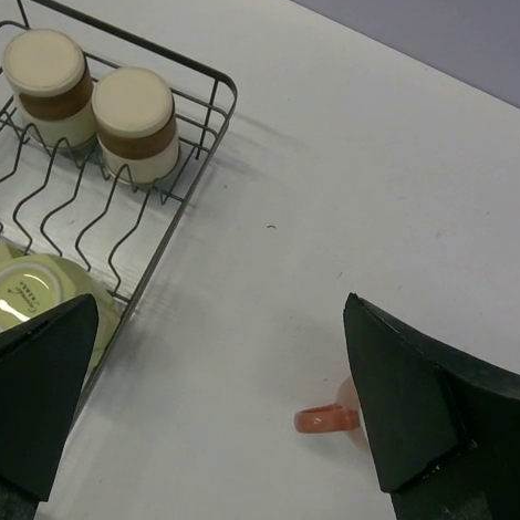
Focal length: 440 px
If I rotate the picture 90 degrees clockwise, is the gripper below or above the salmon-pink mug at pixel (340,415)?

above

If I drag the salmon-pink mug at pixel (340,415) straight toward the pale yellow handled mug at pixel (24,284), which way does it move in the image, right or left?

left

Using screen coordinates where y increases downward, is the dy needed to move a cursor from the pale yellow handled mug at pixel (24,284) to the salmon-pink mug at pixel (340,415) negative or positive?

positive

